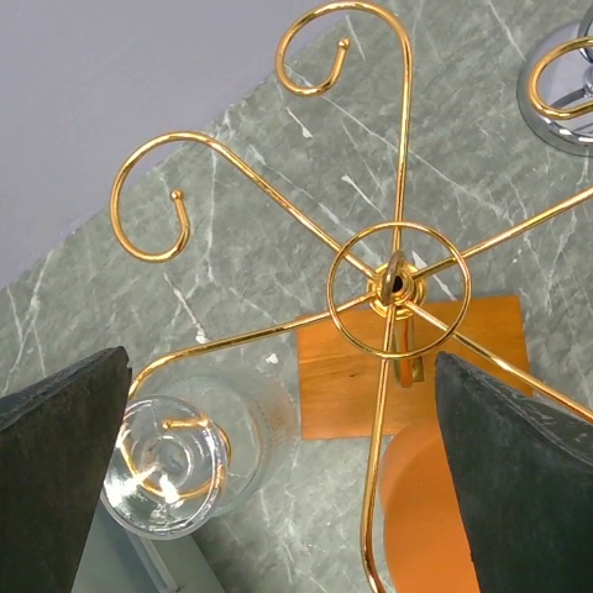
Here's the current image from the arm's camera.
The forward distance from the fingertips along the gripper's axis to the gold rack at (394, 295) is 2.1 in.
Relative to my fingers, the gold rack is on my right.
